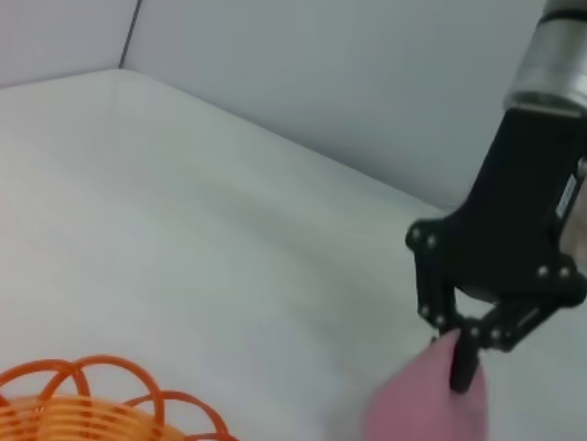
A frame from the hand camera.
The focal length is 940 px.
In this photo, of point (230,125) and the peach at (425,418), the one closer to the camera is the peach at (425,418).
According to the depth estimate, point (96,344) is 46.6 cm from the camera.
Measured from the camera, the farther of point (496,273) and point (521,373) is point (521,373).
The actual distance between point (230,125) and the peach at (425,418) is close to 49.9 cm.
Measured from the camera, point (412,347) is 57.7 cm away.
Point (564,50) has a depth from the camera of 40.6 cm.
